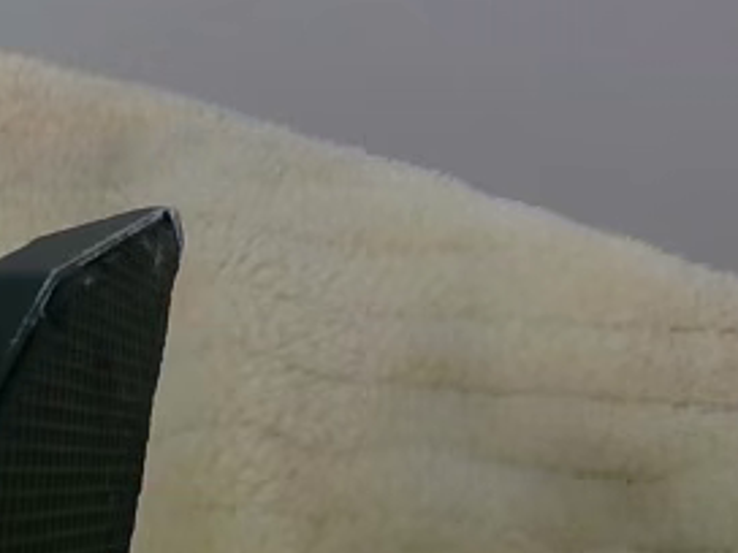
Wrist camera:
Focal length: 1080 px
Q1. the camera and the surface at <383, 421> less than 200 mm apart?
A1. yes

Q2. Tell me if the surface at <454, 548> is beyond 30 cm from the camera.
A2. no

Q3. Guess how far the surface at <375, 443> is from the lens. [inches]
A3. The camera is 6.0 in from the surface at <375, 443>.

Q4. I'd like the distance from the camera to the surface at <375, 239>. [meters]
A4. Around 0.178 m.

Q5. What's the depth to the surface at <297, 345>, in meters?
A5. Close to 0.165 m.

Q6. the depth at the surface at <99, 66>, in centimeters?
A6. Roughly 21.9 cm.

